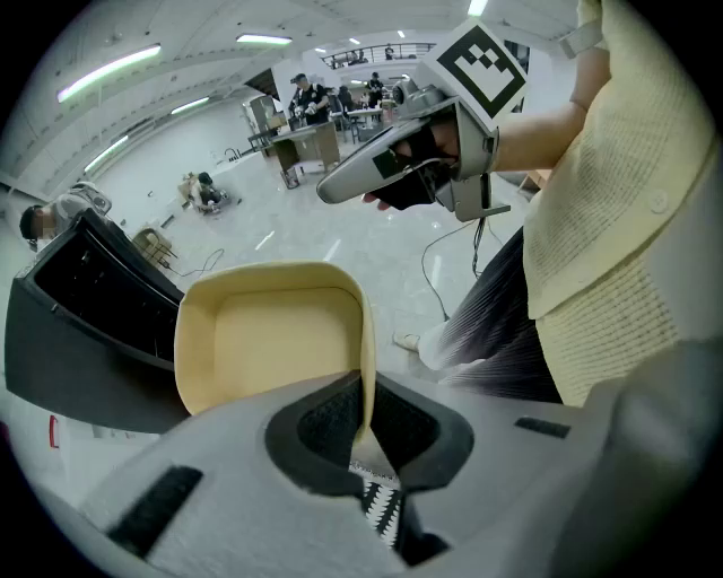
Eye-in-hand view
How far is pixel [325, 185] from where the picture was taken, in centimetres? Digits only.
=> 13.0
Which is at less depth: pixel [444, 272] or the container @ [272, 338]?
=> container @ [272, 338]
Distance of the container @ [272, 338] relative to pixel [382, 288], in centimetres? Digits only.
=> 92.5
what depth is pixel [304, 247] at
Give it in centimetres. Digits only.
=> 133.7
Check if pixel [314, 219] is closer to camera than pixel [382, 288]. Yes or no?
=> no
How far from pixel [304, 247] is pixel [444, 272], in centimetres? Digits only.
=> 107.8
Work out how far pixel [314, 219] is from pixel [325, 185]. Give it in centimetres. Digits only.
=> 159.3
